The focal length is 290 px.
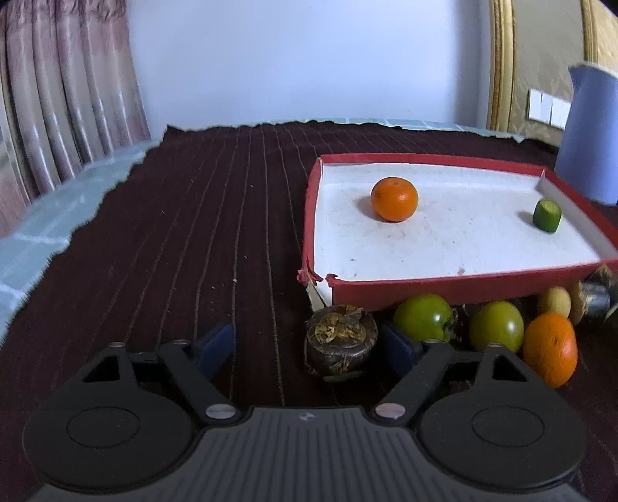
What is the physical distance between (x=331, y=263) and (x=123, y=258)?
0.192 meters

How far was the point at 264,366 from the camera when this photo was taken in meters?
0.149

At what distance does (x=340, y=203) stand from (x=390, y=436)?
245 millimetres

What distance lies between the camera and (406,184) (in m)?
0.244

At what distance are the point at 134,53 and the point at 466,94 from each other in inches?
46.92

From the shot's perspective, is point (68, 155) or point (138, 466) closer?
point (138, 466)

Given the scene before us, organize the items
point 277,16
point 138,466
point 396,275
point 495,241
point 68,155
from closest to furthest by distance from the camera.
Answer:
point 138,466 → point 396,275 → point 495,241 → point 68,155 → point 277,16

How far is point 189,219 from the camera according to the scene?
0.920ft

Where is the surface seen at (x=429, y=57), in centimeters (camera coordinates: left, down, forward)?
(-36.7, -59.5, 65.4)

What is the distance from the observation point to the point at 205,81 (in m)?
0.824

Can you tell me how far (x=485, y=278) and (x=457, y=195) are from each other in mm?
169

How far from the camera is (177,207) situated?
0.999 ft

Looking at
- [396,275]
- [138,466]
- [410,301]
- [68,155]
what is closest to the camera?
[138,466]

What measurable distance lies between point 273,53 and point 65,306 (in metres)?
0.886

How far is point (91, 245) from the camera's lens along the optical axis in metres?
0.258

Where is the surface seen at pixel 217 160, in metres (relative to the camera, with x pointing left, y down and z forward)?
(0.137, -0.148, 0.415)

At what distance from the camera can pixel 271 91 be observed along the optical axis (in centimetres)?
82.4

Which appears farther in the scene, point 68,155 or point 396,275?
point 68,155

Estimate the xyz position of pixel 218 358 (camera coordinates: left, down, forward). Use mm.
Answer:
(39, 45, 118)

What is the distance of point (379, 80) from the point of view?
0.742 m

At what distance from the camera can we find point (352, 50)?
0.696m

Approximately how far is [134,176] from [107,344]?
0.357 metres

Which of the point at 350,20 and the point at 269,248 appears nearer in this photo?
the point at 269,248
